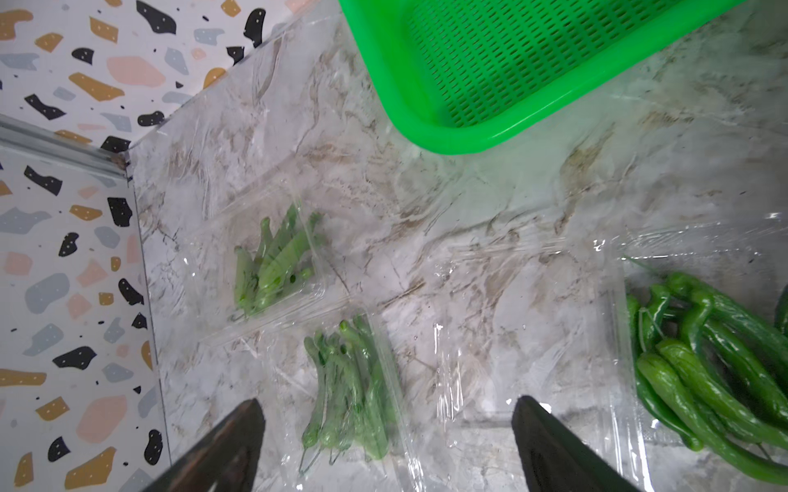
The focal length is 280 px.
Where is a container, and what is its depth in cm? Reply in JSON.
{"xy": [206, 250], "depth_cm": 39.6}
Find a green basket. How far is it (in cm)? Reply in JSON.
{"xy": [474, 67], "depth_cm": 28.1}
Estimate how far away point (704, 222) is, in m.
0.215
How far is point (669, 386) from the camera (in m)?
0.193
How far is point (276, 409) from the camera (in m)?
0.336
